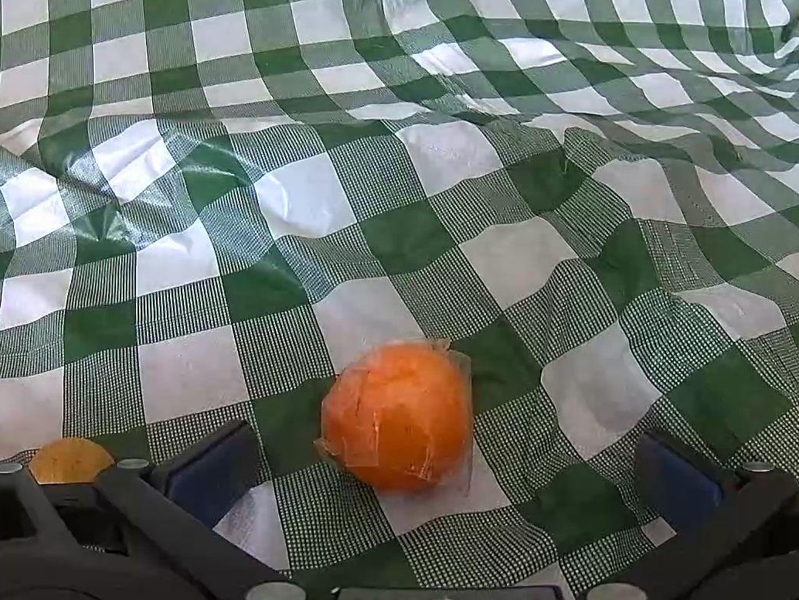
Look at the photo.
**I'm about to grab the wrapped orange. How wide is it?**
4 cm.

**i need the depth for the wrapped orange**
13 cm.

